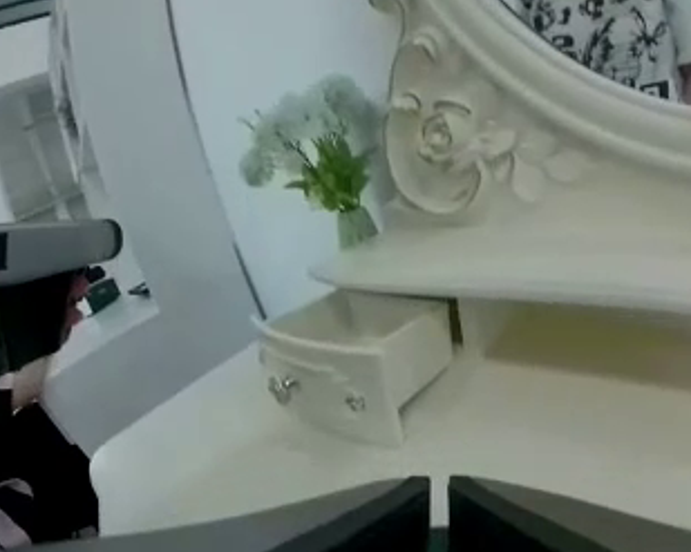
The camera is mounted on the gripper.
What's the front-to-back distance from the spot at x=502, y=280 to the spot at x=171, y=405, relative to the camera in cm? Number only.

17.2

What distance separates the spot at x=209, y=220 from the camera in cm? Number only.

90.5

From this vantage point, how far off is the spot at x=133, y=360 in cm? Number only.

79.8

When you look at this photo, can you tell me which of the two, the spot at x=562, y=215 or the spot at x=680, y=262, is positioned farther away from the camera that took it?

spot at x=562, y=215

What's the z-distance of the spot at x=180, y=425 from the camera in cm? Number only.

33.1

